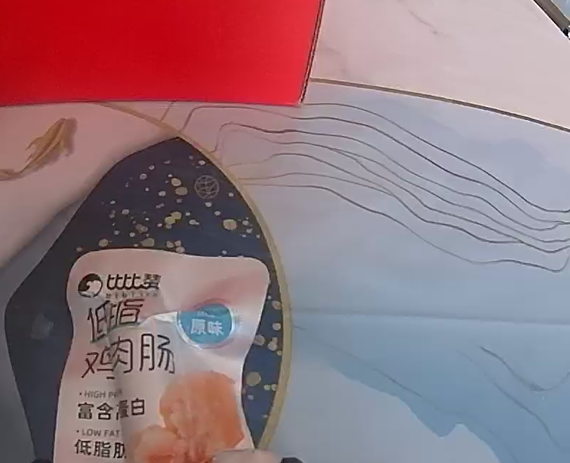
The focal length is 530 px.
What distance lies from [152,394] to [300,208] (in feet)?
0.38

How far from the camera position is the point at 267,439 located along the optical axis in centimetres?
16.8

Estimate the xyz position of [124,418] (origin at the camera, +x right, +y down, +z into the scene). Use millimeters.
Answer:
(-44, 52, 139)

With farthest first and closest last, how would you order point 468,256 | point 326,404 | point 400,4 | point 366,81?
1. point 400,4
2. point 366,81
3. point 468,256
4. point 326,404

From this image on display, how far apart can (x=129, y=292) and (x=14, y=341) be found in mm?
51

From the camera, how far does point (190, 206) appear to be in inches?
8.77

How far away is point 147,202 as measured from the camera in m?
0.22

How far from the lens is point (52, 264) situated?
0.19 m

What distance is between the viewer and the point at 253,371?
0.18 meters

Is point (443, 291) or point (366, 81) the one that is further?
point (366, 81)

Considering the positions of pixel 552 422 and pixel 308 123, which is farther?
pixel 308 123

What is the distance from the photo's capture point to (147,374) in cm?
14.6

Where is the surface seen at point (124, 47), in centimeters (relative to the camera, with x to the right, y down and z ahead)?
(-6.9, -8.8, 23.2)

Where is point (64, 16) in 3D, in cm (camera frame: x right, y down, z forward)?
(-9.0, -10.0, 21.0)

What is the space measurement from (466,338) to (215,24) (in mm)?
170

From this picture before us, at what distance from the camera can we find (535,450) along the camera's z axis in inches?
7.27

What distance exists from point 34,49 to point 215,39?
83 millimetres

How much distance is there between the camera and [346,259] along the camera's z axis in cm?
22.0

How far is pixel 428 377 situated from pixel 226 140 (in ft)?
0.46

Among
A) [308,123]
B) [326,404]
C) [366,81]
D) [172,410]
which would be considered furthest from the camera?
[366,81]

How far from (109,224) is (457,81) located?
24.1 centimetres

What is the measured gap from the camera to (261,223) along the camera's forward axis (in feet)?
0.73

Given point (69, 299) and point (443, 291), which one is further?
point (443, 291)
